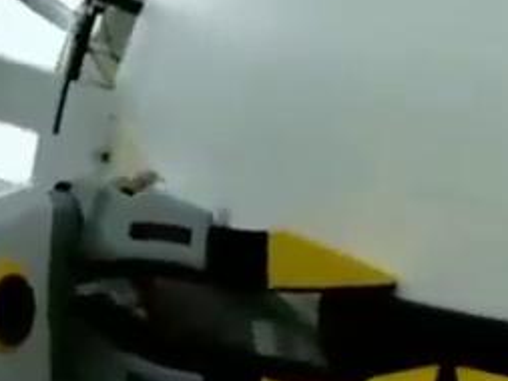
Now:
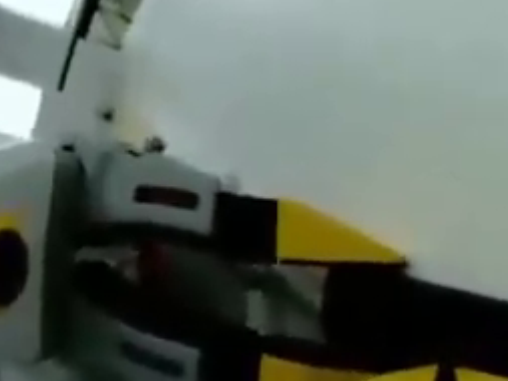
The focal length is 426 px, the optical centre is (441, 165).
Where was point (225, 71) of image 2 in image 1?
[214, 105]
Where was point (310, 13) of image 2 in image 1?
[291, 44]
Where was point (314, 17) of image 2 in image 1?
[295, 48]
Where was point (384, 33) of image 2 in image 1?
[362, 60]
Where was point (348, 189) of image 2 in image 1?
[336, 217]
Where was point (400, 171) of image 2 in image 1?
[385, 197]
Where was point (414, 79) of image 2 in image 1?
[393, 104]
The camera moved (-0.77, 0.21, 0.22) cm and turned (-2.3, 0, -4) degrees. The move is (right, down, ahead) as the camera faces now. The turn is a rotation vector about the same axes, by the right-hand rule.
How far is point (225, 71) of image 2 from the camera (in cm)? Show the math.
Same point in image 1: (214, 105)
Lens distortion: too large to triangulate
Depth ~ 30.4 cm
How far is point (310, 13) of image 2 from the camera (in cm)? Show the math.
Same point in image 1: (291, 44)
Lens distortion: too large to triangulate
Depth ~ 25.2 cm
